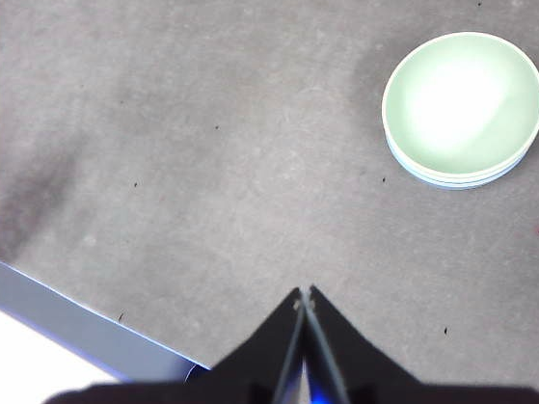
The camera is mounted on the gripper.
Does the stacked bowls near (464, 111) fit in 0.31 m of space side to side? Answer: Yes.
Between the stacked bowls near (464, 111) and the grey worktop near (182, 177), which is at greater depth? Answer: grey worktop
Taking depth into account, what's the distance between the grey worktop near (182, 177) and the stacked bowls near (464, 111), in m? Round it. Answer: 0.32
